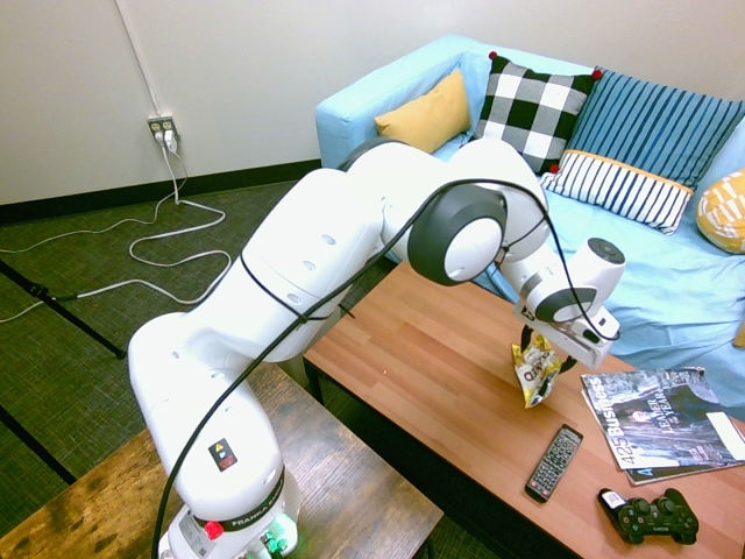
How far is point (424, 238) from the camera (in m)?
0.431
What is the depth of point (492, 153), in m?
0.512
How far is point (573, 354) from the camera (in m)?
0.906
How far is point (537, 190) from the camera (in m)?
0.538
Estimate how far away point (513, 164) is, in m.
0.506
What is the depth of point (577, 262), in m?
0.753
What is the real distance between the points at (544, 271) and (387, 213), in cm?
40.1
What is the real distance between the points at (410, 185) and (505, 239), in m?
0.166
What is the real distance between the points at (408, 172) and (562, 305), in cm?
41.2
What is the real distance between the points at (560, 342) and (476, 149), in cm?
54.4
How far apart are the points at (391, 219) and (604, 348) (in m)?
0.585
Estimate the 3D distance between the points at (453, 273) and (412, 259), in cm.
4.2
